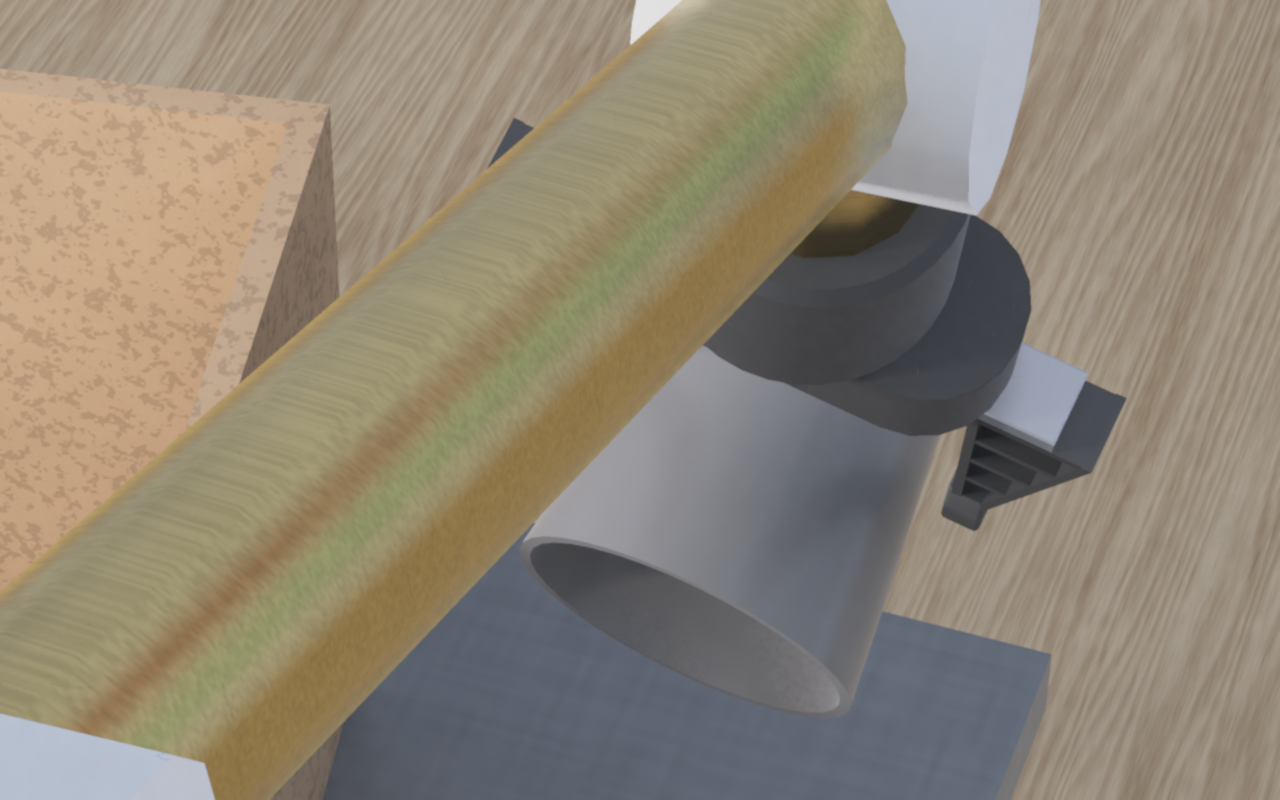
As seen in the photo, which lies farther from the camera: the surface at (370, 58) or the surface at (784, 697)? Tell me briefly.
Probably the surface at (370, 58).
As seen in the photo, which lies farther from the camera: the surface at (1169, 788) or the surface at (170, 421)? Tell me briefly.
Probably the surface at (1169, 788).
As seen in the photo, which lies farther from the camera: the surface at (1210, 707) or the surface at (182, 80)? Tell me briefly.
Probably the surface at (182, 80).
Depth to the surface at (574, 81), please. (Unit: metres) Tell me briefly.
About 2.95 m.
